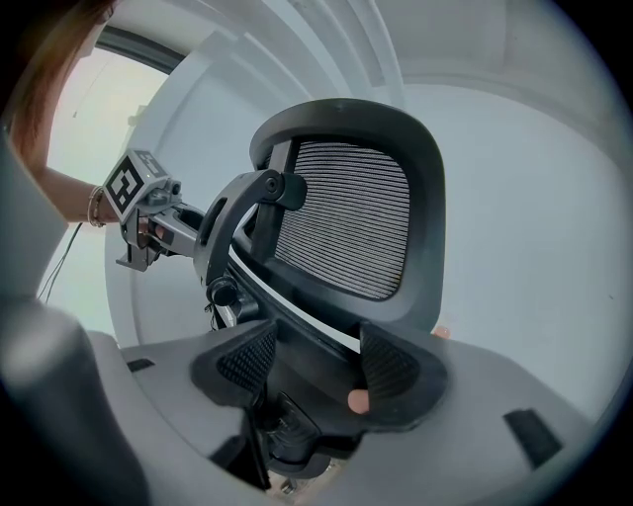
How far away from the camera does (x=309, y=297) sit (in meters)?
0.111

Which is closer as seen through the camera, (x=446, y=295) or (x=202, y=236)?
(x=202, y=236)

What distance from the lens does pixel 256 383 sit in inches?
2.54

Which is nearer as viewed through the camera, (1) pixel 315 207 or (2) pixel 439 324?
(1) pixel 315 207

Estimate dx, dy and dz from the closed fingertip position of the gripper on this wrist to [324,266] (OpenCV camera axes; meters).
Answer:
(0.013, -0.040, 0.012)

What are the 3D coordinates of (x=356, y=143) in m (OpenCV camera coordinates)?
(0.033, -0.088, 0.106)

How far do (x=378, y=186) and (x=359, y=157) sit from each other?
29 millimetres

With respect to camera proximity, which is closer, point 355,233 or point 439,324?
point 355,233

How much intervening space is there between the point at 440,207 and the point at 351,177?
0.077m

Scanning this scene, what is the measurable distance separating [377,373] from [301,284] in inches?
3.14

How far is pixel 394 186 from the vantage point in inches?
4.15

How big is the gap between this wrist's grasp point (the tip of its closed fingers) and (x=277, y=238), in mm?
75

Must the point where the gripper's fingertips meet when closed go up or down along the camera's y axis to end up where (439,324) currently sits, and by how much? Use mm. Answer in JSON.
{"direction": "down", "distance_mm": 251}

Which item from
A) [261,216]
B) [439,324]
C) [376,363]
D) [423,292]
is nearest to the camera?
[376,363]

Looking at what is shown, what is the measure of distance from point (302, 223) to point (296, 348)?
97 mm

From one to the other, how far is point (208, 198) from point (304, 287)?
0.676 m

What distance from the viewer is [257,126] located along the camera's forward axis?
2.012 feet

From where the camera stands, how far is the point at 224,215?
0.356ft

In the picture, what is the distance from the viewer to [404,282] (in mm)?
102

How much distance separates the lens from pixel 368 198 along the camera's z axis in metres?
0.109

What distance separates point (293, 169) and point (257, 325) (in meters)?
0.128

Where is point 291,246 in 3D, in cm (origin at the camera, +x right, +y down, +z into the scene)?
(-2.2, -0.3, 12.9)

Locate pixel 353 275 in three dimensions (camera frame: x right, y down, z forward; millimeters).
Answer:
(28, 19, 112)

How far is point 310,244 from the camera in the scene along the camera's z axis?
0.123 meters

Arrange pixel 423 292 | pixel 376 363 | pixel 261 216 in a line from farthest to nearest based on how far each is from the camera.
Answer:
pixel 261 216 → pixel 423 292 → pixel 376 363

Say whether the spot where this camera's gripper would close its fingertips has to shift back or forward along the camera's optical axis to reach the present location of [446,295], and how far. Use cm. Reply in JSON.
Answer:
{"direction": "forward", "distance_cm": 39.7}

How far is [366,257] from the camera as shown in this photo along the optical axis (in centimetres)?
11.1
